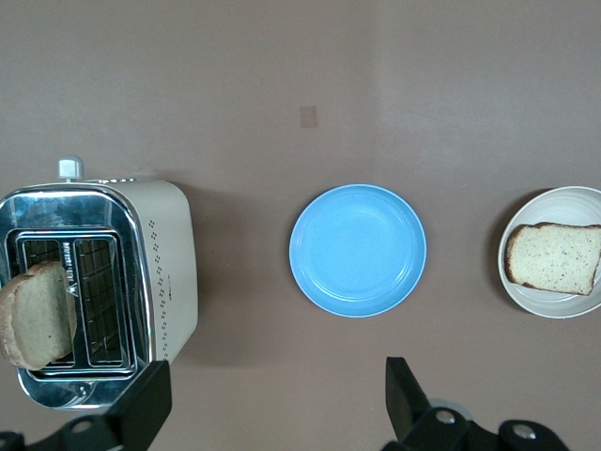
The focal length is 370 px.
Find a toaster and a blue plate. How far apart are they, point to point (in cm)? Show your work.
Toaster: pixel (142, 272), depth ~ 37.2 cm
Blue plate: pixel (358, 251), depth ~ 54.2 cm
Gap across the image ~ 24.7 cm
Depth gap = 54.2 - 37.2 = 17.0 cm
Distance = sqrt(gap across the image**2 + depth gap**2) = sqrt(24.7**2 + 17.0**2) = 30.0 cm
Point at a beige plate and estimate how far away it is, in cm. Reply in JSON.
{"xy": [555, 306], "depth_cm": 54.7}
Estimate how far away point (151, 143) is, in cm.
52.4
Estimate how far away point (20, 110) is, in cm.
51.7
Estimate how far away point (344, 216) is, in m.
0.53
